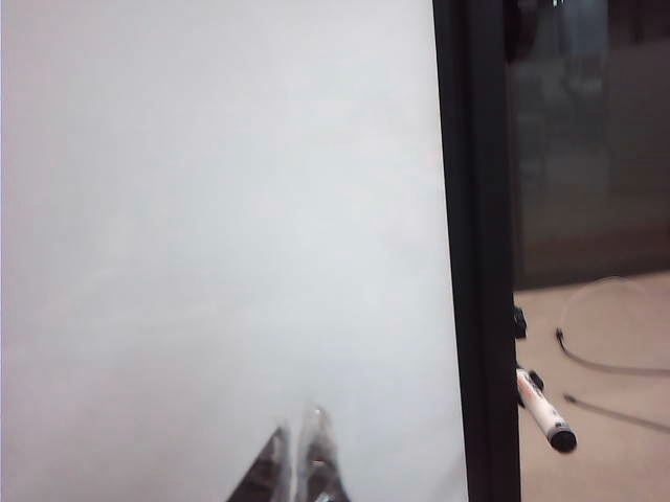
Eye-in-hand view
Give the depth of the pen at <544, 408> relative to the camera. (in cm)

about 30.4 centimeters

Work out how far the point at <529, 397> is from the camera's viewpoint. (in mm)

about 321 millimeters

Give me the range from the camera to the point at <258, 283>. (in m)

about 0.323 meters

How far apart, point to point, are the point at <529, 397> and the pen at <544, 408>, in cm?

about 1.8 centimeters

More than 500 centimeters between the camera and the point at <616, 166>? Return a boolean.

false

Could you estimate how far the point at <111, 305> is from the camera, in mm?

about 329 millimeters

